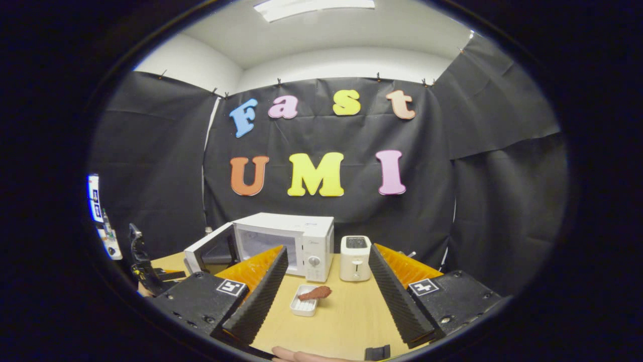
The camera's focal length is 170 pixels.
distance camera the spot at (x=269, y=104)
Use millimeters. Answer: 1052
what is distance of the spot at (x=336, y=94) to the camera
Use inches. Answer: 40.1
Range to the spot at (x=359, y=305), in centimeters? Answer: 37.2
